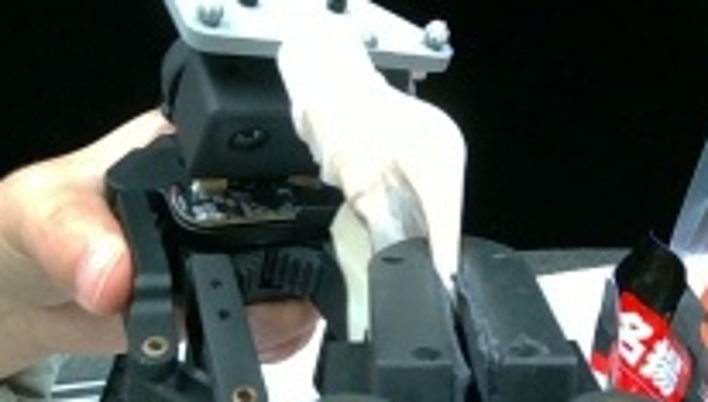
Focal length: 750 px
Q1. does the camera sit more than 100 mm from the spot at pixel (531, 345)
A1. no

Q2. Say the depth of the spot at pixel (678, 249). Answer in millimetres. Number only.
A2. 296

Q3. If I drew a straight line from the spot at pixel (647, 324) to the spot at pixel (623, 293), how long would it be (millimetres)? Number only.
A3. 16

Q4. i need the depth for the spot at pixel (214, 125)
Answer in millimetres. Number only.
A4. 185

